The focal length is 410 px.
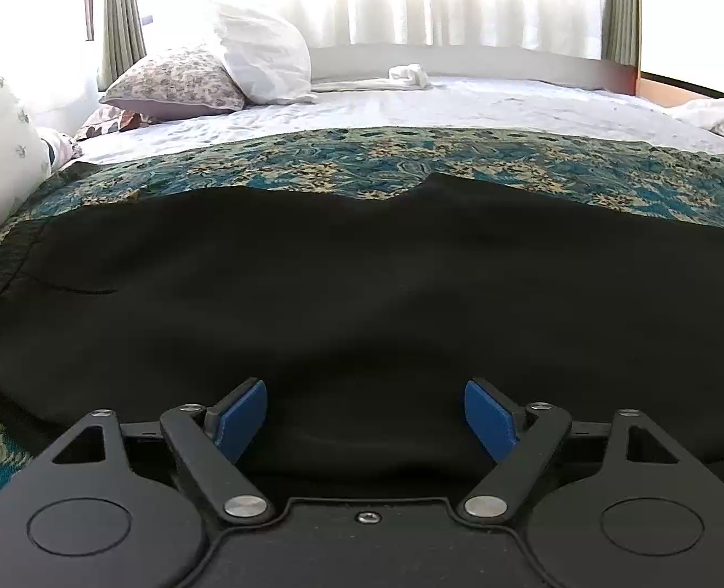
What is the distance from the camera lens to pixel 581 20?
1321 mm

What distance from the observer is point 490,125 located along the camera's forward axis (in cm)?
64.2

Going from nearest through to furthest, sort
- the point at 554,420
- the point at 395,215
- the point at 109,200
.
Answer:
1. the point at 554,420
2. the point at 395,215
3. the point at 109,200

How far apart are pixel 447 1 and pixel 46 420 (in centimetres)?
180.0

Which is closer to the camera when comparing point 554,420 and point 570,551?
point 570,551

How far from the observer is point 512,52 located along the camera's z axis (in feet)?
4.73

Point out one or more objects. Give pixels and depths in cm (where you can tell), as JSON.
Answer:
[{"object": "black pants", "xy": [371, 294], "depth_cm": 20.5}, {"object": "bed", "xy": [480, 102]}]

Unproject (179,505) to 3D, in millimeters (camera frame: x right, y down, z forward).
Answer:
(-30, 35, 57)

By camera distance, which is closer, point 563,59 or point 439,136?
point 439,136

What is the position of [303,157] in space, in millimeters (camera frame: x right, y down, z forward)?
(-72, -166, 478)

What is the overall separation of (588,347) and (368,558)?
0.529 feet

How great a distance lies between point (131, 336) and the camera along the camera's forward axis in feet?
0.60

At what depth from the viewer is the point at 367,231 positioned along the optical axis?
0.832 feet

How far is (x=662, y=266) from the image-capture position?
221 millimetres

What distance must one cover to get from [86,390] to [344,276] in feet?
0.48

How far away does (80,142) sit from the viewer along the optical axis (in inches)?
40.52

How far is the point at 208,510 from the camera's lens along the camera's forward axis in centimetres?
6.0

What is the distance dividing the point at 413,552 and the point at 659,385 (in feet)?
0.52
